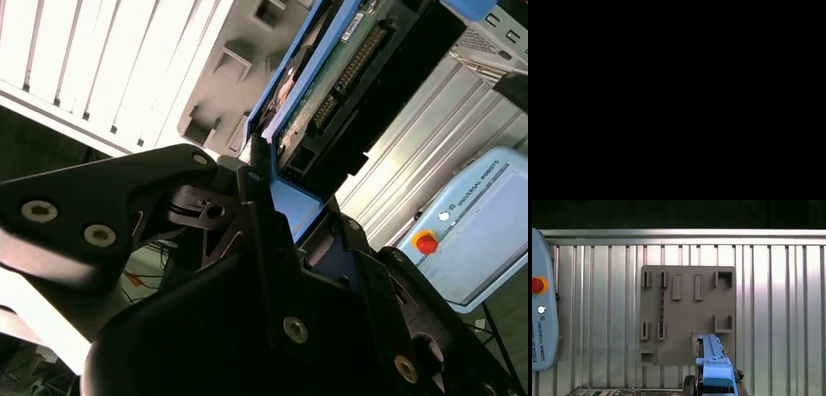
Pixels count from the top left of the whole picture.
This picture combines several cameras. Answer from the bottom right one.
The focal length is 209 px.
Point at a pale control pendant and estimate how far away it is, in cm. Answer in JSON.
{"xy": [542, 322], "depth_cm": 41.8}
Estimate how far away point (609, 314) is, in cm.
45.7
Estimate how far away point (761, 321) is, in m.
0.460
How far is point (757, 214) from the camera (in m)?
1.282
